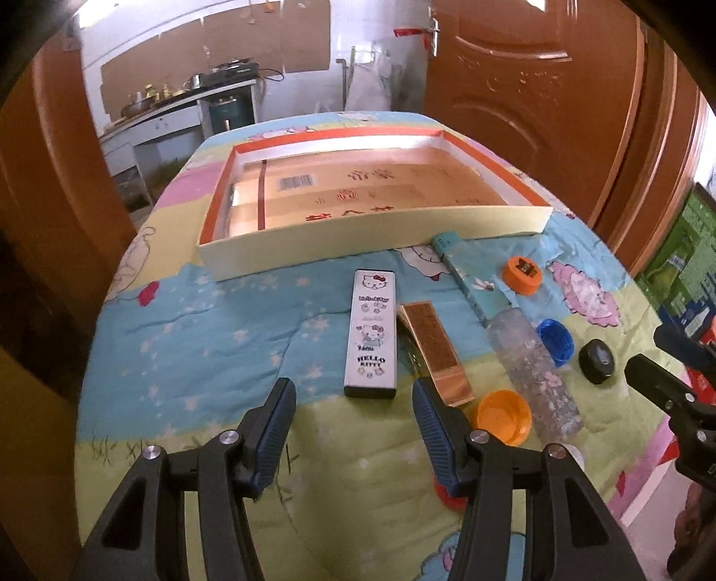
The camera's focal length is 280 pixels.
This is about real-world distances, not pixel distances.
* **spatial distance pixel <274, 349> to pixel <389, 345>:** 62 millimetres
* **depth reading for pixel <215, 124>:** 1231 millimetres
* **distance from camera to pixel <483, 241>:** 205 millimetres
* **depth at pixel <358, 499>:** 99 millimetres
